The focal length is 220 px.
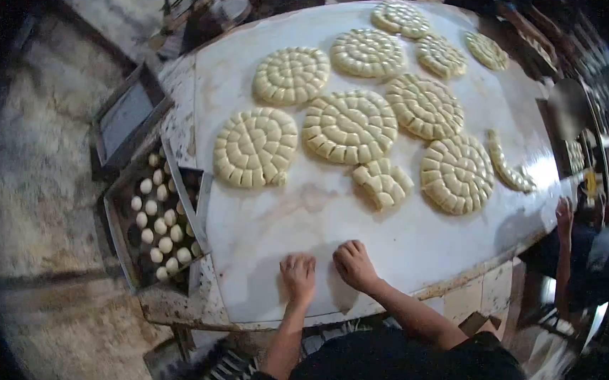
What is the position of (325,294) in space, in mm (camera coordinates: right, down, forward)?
(57, 294, 561)

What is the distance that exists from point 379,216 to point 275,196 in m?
0.295

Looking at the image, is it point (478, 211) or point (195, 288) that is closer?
point (478, 211)

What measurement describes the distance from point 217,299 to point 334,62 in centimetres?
87.7

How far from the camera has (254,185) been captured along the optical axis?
626 mm

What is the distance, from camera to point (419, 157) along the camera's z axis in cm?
56.8

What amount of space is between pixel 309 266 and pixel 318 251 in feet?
0.156

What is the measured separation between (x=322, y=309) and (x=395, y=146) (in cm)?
51.6

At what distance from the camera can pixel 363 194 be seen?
584 millimetres

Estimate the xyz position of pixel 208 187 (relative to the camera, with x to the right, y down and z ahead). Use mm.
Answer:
(-309, -10, 651)

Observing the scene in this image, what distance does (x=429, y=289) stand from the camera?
0.529 meters

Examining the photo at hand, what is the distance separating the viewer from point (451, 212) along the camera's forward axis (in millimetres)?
535

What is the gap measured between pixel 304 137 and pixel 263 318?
0.563m

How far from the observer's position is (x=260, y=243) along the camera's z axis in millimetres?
606

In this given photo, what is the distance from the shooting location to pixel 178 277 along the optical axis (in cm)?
61.1

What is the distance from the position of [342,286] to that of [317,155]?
37.9cm

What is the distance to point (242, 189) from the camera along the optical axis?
0.629 meters

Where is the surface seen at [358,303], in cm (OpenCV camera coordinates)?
(15.6, 32.8, 55.2)

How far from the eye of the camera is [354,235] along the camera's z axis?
57.8 cm
